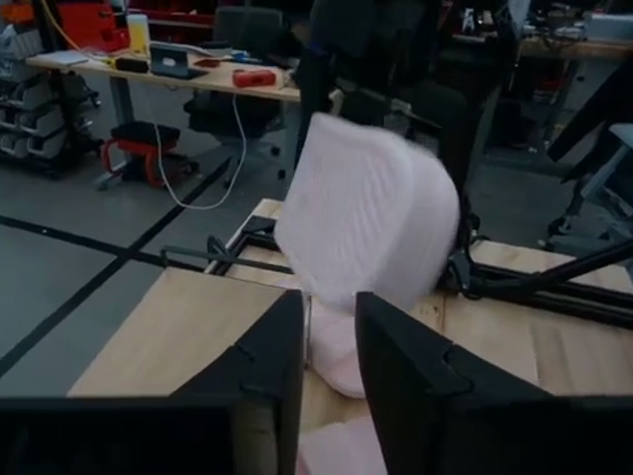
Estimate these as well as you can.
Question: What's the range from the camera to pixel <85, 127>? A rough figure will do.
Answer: approx. 312 cm

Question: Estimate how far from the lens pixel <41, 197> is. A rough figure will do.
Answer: approx. 262 cm

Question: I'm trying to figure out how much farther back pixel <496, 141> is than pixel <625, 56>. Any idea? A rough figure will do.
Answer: approx. 78 cm

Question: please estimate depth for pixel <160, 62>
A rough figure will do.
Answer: approx. 230 cm

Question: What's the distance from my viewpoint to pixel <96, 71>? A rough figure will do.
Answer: approx. 242 cm

